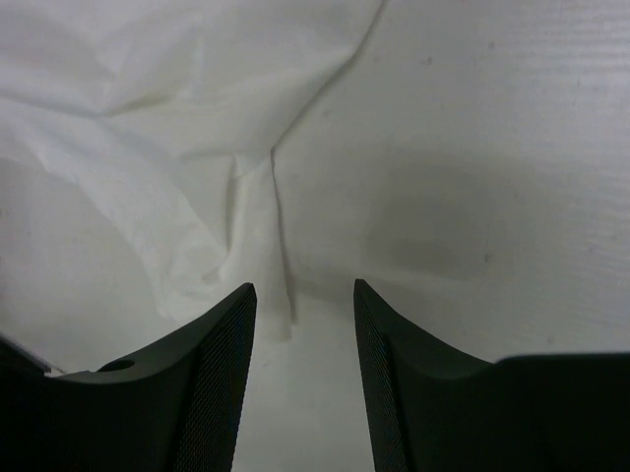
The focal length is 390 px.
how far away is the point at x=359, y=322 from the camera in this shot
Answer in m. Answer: 0.140m.
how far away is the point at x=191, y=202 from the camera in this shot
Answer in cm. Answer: 20.2cm.
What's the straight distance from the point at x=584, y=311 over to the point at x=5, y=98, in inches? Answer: 14.4in.
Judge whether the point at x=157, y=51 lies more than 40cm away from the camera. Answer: No.
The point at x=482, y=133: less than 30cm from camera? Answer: Yes.
